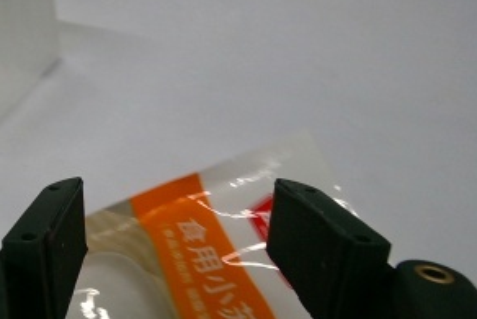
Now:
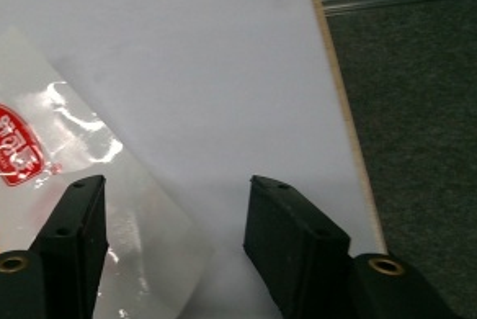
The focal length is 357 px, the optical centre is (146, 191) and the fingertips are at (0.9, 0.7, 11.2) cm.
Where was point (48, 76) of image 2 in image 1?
[328, 179]
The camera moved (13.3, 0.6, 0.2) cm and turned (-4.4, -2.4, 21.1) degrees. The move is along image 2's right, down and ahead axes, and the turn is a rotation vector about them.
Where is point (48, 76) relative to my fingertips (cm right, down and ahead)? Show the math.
Match in image 1: (328, 179)
Lens distortion: small
Without the rotation = (328, 179) rotated by (4.4, 2.4, -21.1) degrees = (327, 81)
Shift in x = 327 - 48 = 279 px
Pixels from centre = 327 - 146 = 181 px
Depth = (focal length * move right - pixels from centre * move ahead) / shift = (357 * 13.3 - 181 * 0.2) / 279 = (4748.1 - 36.2) / 279 = 4711.9 / 279 = 16.9 cm
Right of the camera = (x - centre x) * depth / focal length = (48 - 146) * 16.9 / 357 = -4.6 cm
Down from the camera = (y - centre y) * depth / focal length = (76 - 191) * 16.9 / 357 = -5.4 cm
From the fingertips = (right, down, depth) - fingertips = (-4.6, -5.4, 16.9) - (0.9, 0.7, 11.2) = (-5.5, -6.1, 5.7) cm
Between the fingers? no
